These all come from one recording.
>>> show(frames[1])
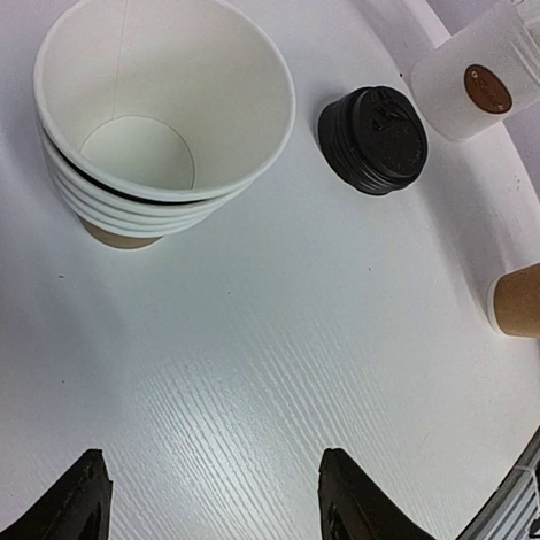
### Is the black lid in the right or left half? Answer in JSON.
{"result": "right"}

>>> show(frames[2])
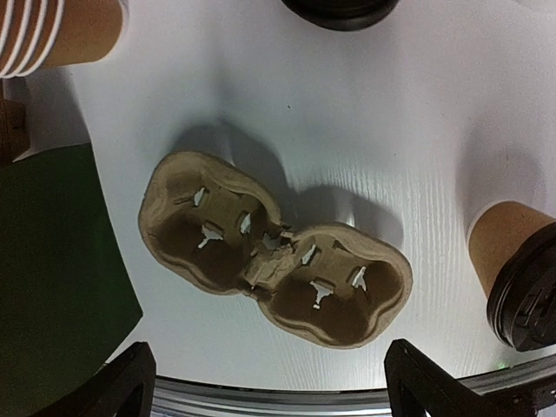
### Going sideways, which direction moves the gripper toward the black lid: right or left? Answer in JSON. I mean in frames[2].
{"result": "right"}

